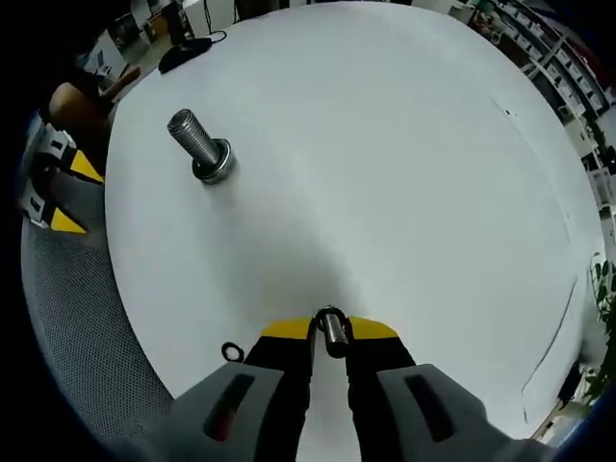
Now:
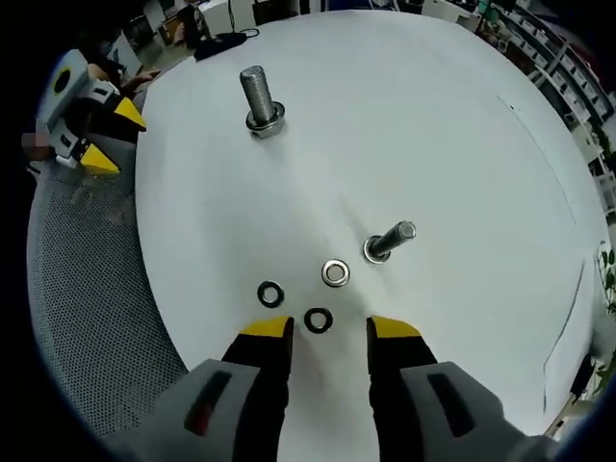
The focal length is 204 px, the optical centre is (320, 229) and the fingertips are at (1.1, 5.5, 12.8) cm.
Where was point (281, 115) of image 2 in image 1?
[228, 155]
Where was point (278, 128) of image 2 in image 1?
[227, 171]
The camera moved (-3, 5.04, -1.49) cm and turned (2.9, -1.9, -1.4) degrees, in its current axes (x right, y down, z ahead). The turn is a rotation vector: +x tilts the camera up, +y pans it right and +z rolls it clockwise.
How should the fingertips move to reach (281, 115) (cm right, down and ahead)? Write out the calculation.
In image 1: (228, 155)
Lens distortion: too large to triangulate
Depth ~ 15.7 cm
Right of the camera ~ -3.4 cm
Down from the camera ~ -10.1 cm
From the fingertips = (right, down, depth) - fingertips = (-3.4, -10.1, 15.7) - (1.1, 5.5, 12.8) = (-4.5, -15.6, 2.9) cm
Is that point where the fingertips would close? no
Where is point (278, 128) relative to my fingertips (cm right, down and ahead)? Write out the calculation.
In image 1: (227, 171)
Lens distortion: too large to triangulate
Depth ~ 16.6 cm
Right of the camera ~ -3.8 cm
Down from the camera ~ -9.2 cm
From the fingertips = (right, down, depth) - fingertips = (-3.8, -9.2, 16.6) - (1.1, 5.5, 12.8) = (-4.9, -14.7, 3.8) cm
Is that point where the fingertips would close? no
